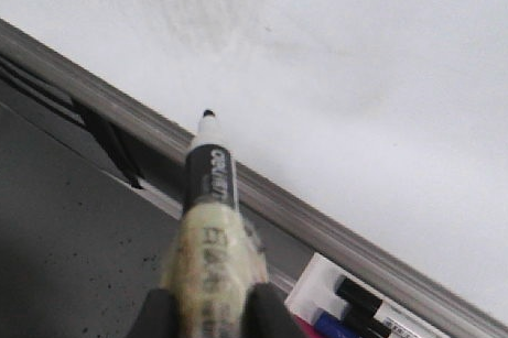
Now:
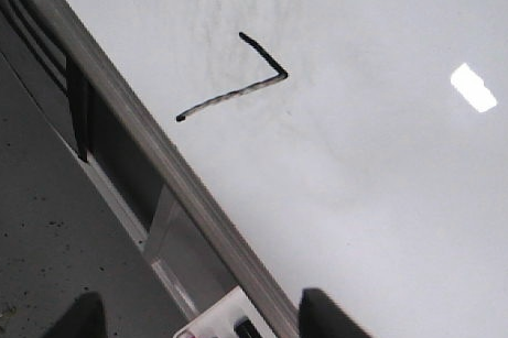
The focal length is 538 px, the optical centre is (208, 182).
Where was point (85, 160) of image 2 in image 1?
[139, 187]
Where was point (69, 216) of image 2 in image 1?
[159, 246]
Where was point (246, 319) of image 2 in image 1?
[344, 279]
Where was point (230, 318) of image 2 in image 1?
[327, 284]
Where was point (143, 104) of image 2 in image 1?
[127, 94]
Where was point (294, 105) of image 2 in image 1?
[270, 17]
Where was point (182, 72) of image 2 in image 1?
[147, 42]
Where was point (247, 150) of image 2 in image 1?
[244, 92]
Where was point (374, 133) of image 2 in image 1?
[369, 5]
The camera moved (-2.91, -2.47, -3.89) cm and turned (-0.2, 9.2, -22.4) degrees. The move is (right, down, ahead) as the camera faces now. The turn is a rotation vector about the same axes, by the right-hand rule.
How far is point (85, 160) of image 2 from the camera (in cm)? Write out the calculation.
Same point in image 1: (139, 187)
Lens distortion: small
Without the rotation = (139, 187) rotated by (0.2, -9.2, 22.4) degrees = (55, 141)
Shift in x = 55 − 85 = -30 px
Pixels from centre = 55 − 208 = -153 px
Depth = (focal length × move right − pixels from centre × move ahead) / shift = (538 × (-2.91) − (-153) × (-3.89)) / (-30) = (-1565.58 − 595.17) / (-30) = -2160.75 / (-30) = 72.0 cm
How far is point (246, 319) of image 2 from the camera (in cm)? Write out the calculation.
Same point in image 1: (344, 279)
Lens distortion: small
Without the rotation = (344, 279) rotated by (0.2, -9.2, 22.4) degrees = (212, 302)
Shift in x = 212 − 246 = -34 px
Pixels from centre = 212 − 208 = 4 px
Depth = (focal length × move right − pixels from centre × move ahead) / shift = (538 × (-2.91) − 4 × (-3.89)) / (-34) = (-1565.58 − (-15.56)) / (-34) = -1550.02 / (-34) = 45.6 cm
